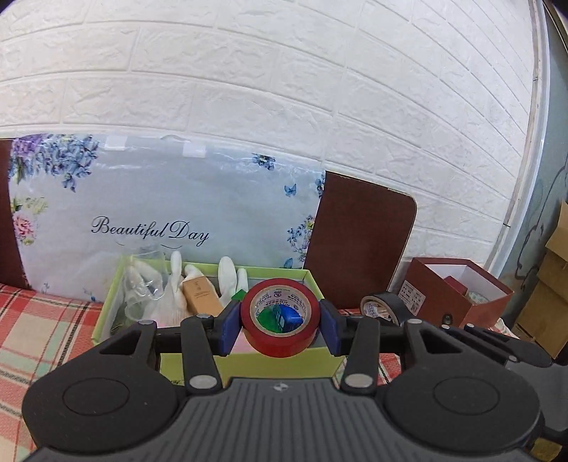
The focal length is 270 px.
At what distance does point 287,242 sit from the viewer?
15.61 inches

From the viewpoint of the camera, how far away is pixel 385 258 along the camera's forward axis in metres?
0.473

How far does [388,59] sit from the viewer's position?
1.085 ft

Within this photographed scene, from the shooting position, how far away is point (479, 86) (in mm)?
392

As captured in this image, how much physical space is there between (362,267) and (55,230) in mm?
513

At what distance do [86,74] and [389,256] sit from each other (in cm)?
58.6

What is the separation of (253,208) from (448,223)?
1.522 feet

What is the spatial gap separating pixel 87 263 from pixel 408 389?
41.6 centimetres

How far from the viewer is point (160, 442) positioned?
0.121ft

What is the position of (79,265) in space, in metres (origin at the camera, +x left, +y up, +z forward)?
(0.304, -0.038, 0.313)

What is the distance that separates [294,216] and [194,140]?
0.177 metres

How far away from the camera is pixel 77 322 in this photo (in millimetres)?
285

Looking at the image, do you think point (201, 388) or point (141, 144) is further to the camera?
point (141, 144)

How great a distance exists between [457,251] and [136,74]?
77.8 cm

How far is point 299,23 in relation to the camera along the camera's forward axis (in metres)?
0.278

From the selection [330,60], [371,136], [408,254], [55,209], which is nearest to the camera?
[55,209]

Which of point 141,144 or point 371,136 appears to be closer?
point 141,144

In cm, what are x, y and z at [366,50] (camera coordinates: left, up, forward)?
(-13.5, 29.5, 31.7)

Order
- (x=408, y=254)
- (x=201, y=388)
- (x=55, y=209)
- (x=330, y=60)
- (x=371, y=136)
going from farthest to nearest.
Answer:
(x=408, y=254), (x=371, y=136), (x=330, y=60), (x=55, y=209), (x=201, y=388)

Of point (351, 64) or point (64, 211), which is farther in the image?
point (351, 64)

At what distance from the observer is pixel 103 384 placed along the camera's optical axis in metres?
0.049

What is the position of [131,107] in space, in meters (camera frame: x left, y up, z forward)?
(0.194, 0.173, 0.273)

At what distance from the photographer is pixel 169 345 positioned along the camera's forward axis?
8.9cm
